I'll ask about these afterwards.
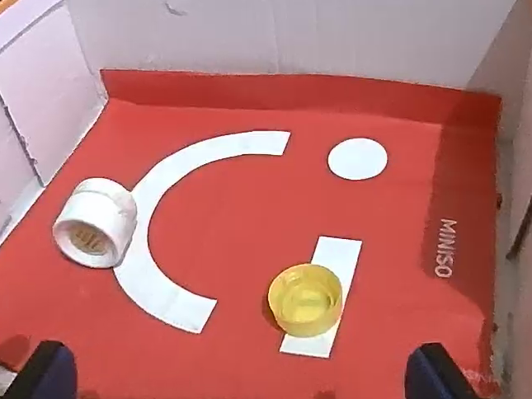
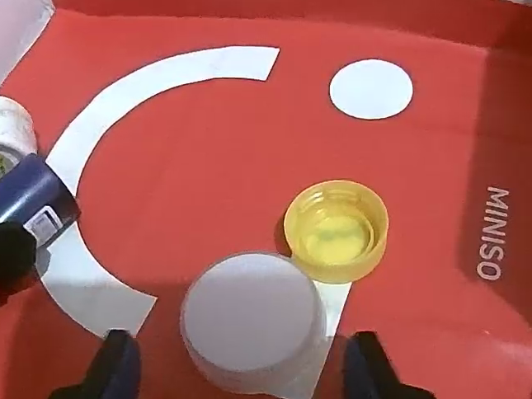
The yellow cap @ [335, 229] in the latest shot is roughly 1.2 inches across.
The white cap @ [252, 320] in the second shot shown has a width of 1.6 inches.
